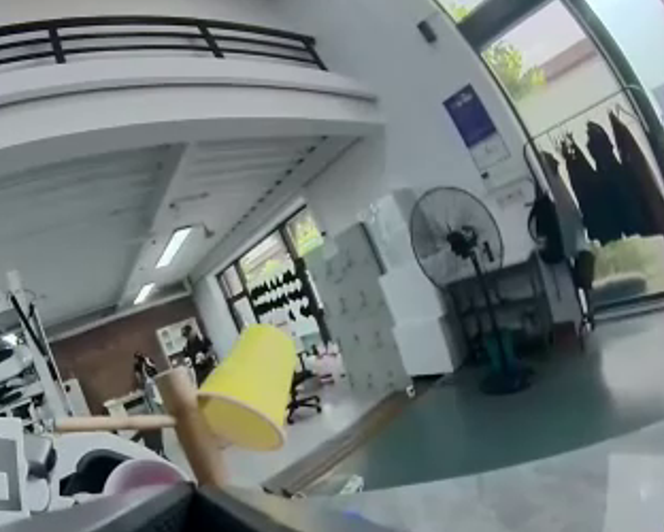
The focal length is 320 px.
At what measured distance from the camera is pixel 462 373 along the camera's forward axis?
2.85 meters

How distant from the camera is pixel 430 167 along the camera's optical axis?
3144mm

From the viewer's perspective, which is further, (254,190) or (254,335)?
(254,190)

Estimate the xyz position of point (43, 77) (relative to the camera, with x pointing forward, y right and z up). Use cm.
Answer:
(118.6, -140.9, 114.1)

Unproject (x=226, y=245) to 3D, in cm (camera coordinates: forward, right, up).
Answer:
(484.8, -159.5, 34.9)

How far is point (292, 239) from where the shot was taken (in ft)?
15.76

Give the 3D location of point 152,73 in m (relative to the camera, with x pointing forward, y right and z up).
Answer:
(1.650, -0.974, 1.237)

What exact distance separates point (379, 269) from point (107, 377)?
412.3 cm

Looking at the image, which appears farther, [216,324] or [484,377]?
[216,324]

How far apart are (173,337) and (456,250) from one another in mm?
4246

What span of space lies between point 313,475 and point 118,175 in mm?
2812

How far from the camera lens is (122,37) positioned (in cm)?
194.9

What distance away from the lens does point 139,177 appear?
2.47 meters

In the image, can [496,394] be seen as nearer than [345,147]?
Yes

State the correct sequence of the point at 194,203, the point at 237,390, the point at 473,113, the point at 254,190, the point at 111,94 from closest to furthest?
1. the point at 237,390
2. the point at 111,94
3. the point at 473,113
4. the point at 194,203
5. the point at 254,190

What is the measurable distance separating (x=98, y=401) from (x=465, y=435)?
15.395 feet

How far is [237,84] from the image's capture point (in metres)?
2.15

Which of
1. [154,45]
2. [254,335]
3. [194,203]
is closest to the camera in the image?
[254,335]

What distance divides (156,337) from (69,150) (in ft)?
12.64

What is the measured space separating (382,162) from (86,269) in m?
3.79

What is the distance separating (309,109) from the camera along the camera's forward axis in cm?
261.8

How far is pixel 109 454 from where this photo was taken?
0.18 meters

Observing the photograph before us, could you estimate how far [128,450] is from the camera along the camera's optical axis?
0.20m
